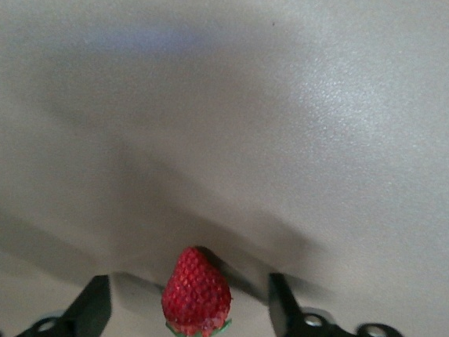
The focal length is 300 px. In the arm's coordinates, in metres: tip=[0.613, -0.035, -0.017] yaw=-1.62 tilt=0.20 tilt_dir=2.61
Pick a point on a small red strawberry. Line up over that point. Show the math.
Small red strawberry: at (196, 295)
Spot straight below the gripper: (189, 282)
Gap right in the image ~ 0.008 m
Gap up in the image ~ 0.018 m, ignoring height (the point only appears below the landing spot because of the viewpoint)
Image right, in the arm's axes = (cos(yaw), sin(yaw)) = (cos(-1.62), sin(-1.62)) = (-0.049, -0.999)
Image up, in the arm's axes = (-sin(yaw), cos(yaw)) = (0.999, -0.049)
Move = gap right * image right + gap up * image up = 0.008 * (-0.049, -0.999) + 0.018 * (0.999, -0.049) = (0.018, -0.009) m
New position = tip + move = (0.613, -0.035) + (0.018, -0.009) = (0.631, -0.044) m
Distance to move = sqrt(0.018**2 + (-0.009)**2) = 0.02012 m
Lined up already (within 0.02 m)? 0.02012 >= 0.02, so no
